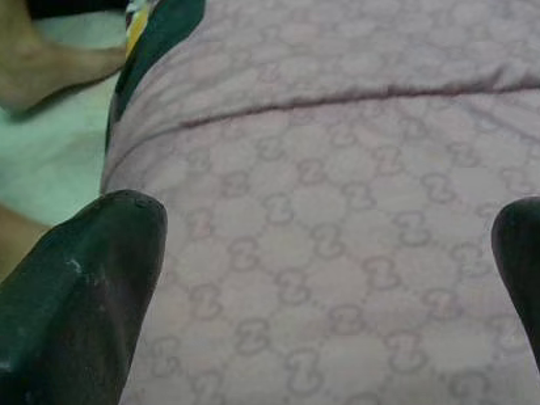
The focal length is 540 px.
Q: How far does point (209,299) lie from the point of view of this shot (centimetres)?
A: Around 19.8 cm.
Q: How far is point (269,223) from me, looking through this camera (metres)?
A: Around 0.216 m.
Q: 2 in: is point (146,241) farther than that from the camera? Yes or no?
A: Yes.
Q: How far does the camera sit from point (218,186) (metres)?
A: Around 0.233 m.
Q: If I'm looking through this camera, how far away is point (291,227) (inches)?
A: Around 8.4 in.
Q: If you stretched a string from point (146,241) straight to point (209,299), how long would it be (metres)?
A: Around 0.106 m.
